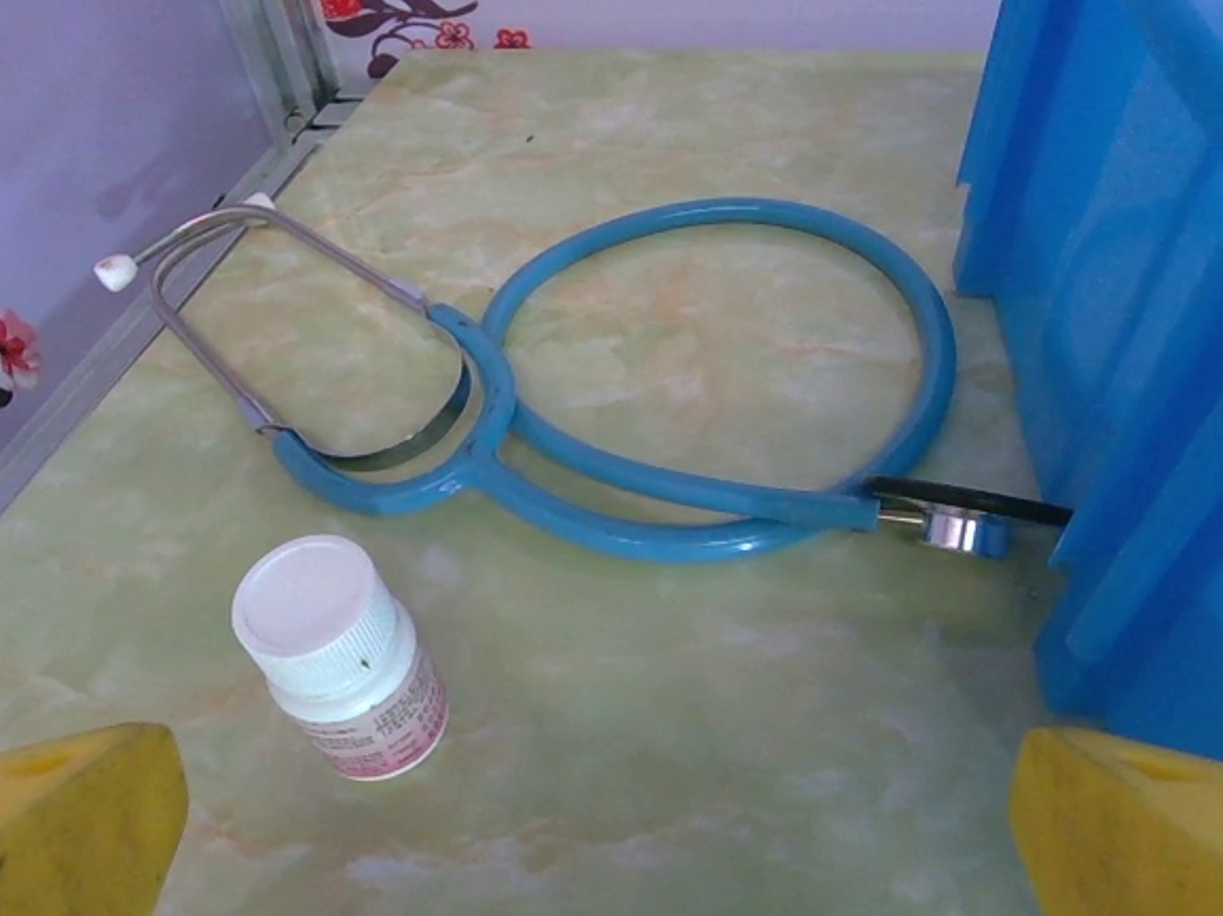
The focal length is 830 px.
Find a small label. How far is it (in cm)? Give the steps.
Pixel: (394, 737)
Endpoints: (329, 760), (443, 691)
Size in the image = sqrt((443 - 329)**2 + (760 - 691)**2) = 133 px
Real size ~ 2.5 cm
Distance = focal length * real size / size in the image = 830 * 2.5 / 133 = 15.6 cm
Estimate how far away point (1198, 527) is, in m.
0.116
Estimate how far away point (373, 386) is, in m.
0.255
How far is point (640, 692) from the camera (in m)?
0.180
